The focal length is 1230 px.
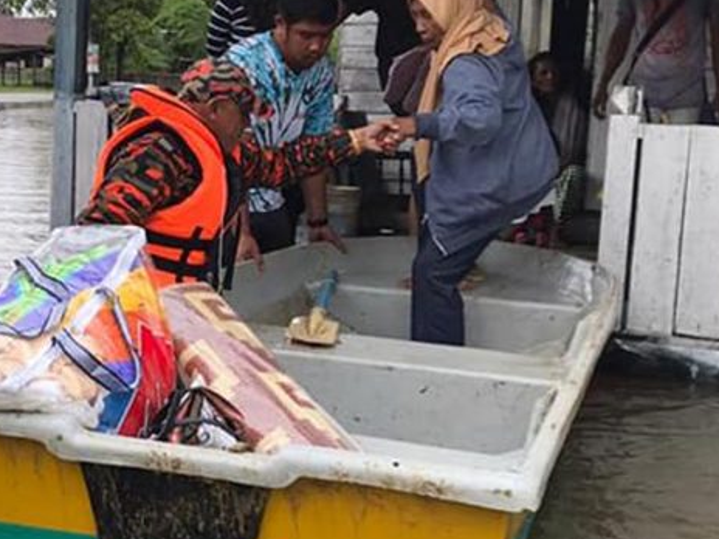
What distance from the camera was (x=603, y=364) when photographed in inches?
227

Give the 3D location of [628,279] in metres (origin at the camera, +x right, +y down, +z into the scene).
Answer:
(1.20, 0.04, 5.62)

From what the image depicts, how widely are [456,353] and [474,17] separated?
48.3 inches

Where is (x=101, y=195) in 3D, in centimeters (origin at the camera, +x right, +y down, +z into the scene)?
(-73, -21, 342)

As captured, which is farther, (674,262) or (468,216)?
(674,262)

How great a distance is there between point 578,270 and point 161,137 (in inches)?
112

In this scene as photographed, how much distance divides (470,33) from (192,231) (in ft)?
4.48

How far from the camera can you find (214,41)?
6.29 m

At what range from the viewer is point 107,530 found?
9.14 ft

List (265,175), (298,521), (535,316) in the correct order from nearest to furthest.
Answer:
(298,521), (265,175), (535,316)

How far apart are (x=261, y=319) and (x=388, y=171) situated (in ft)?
10.7

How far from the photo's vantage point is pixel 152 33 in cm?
3814

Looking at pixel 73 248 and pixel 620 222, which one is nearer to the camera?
pixel 73 248

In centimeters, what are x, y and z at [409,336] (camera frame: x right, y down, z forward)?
(21, 29, 532)

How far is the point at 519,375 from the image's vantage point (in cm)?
376

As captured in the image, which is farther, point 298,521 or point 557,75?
point 557,75

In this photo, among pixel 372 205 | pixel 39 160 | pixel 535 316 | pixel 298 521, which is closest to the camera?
pixel 298 521

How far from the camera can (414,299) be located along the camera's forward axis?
489cm

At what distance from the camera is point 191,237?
3634mm

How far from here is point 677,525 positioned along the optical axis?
13.5ft

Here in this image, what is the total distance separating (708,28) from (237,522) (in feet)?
16.6

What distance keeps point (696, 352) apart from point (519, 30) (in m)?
4.01

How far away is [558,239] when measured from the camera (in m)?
7.56
